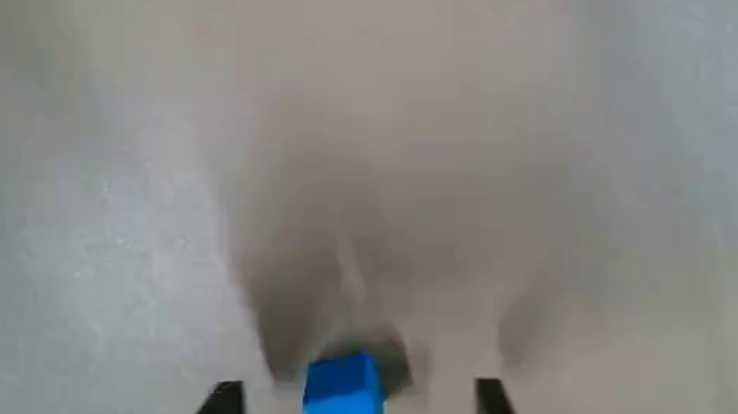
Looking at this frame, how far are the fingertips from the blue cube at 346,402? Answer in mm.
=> It's 11 millimeters.
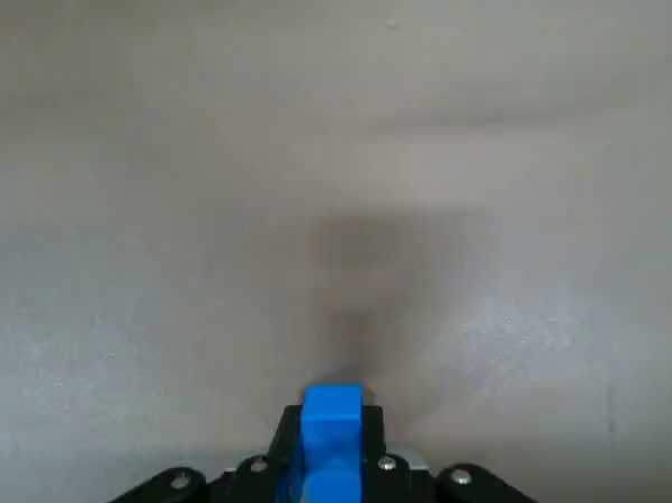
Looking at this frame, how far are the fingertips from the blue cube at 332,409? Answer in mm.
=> It's 21 millimeters.
